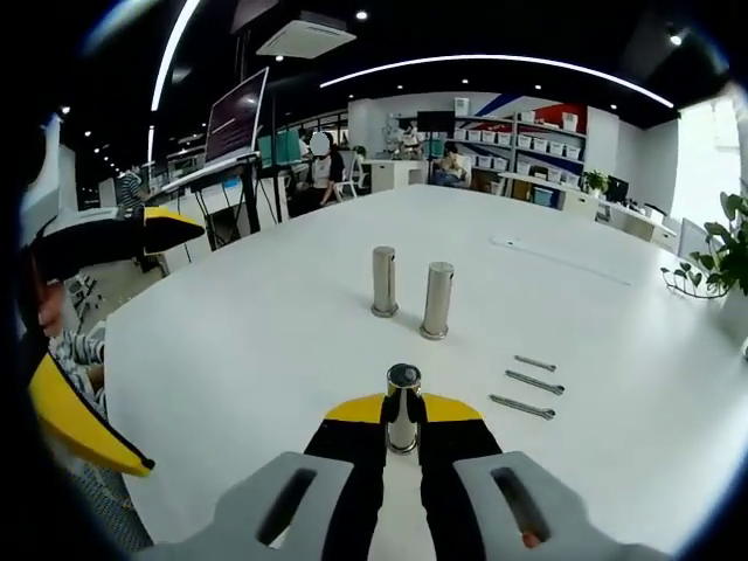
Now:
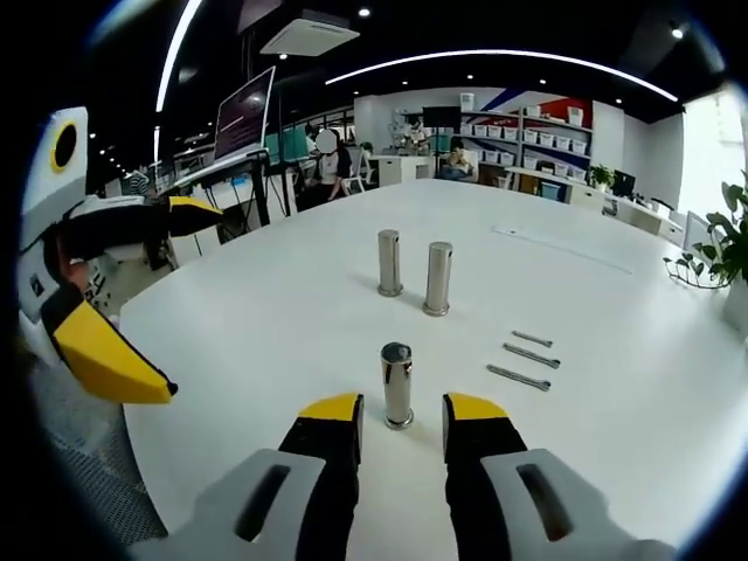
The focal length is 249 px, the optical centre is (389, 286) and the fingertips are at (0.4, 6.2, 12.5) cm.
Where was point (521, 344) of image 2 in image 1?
[523, 370]
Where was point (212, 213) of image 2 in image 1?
[191, 225]
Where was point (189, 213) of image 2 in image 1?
[166, 226]
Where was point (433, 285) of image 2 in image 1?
[431, 308]
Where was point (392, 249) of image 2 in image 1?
[387, 268]
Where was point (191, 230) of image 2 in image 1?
[169, 245]
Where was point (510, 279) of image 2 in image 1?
[510, 297]
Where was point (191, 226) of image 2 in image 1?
[169, 240]
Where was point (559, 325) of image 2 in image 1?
[561, 346]
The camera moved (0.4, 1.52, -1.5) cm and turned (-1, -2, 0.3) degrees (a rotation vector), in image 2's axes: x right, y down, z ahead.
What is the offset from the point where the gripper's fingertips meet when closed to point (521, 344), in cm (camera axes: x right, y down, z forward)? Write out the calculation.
Match in image 1: (523, 370)
Lens distortion: too large to triangulate
Depth by eye: about 18.3 cm
Right of the camera: about 11.0 cm
Down from the camera: about 4.9 cm
From the fingertips = (right, down, depth) - fingertips = (11.0, 4.9, 18.3) - (0.4, 6.2, 12.5) = (10.6, -1.3, 5.8) cm
Would the fingertips close on that exact spot? no
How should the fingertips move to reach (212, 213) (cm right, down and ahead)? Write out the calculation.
Match in image 1: (191, 225)
Lens distortion: too large to triangulate
Depth by eye: about 15.2 cm
Right of the camera: about -13.9 cm
Down from the camera: about -5.7 cm
From the fingertips = (right, down, depth) - fingertips = (-13.9, -5.7, 15.2) - (0.4, 6.2, 12.5) = (-14.3, -11.9, 2.7) cm
Would the fingertips close on that exact spot? no
